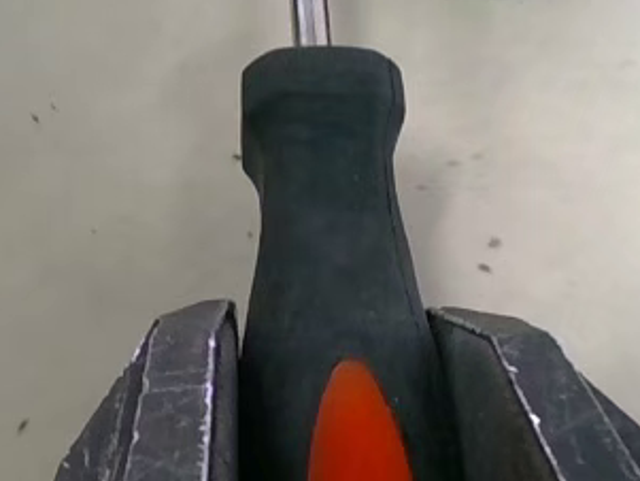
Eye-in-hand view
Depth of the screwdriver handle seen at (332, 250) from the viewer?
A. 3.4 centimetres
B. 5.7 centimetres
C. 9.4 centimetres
C. 9.4 centimetres
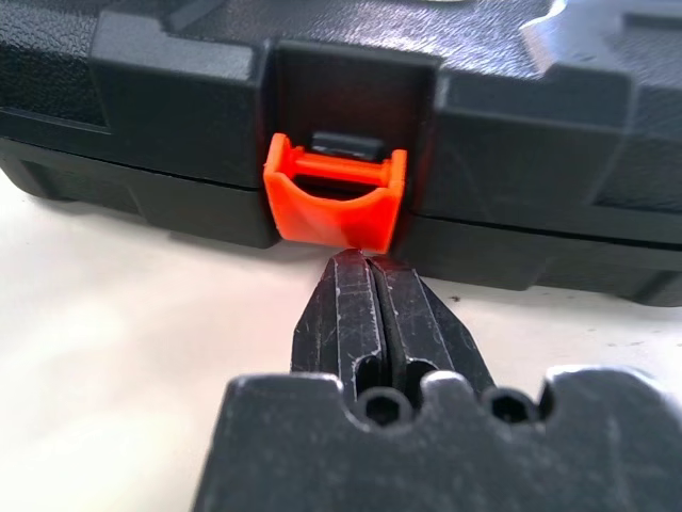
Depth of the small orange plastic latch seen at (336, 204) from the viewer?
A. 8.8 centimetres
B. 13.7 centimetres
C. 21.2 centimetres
A. 8.8 centimetres
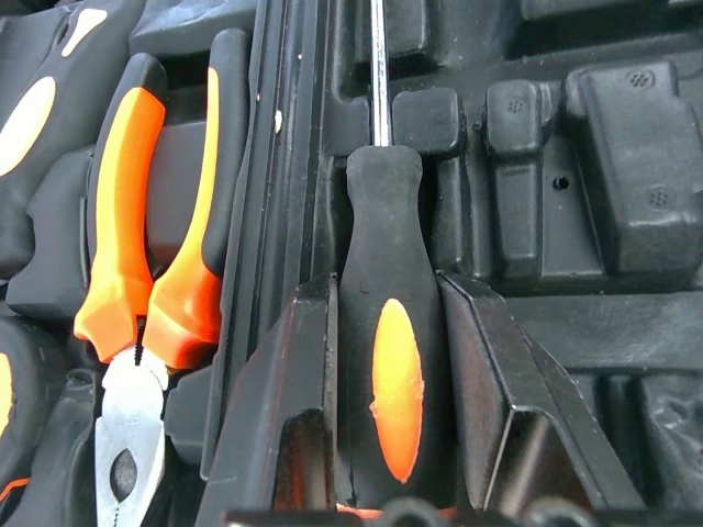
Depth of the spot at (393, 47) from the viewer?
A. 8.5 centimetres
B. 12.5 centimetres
B. 12.5 centimetres
